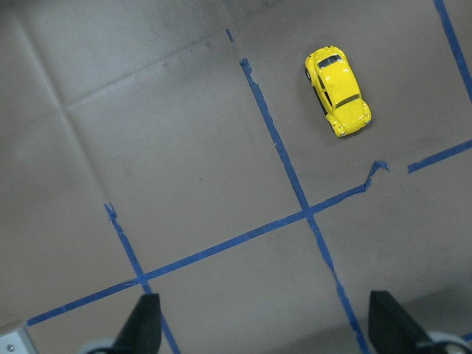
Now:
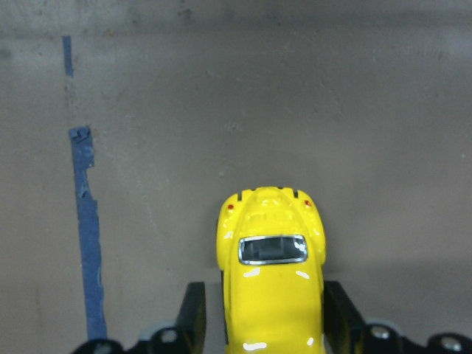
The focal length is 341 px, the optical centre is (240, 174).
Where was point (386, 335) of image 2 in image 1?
on the gripper
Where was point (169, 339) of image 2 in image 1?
on the gripper
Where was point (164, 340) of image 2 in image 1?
on the gripper
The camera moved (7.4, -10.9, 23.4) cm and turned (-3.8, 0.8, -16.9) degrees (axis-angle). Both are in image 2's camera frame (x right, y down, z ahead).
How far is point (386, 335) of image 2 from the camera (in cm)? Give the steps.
In image 1: it moves with the camera, so can't triangulate
Estimated depth ≈ 10.7 cm
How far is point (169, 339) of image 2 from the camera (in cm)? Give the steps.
In image 1: it moves with the camera, so can't triangulate
Estimated depth ≈ 10.8 cm
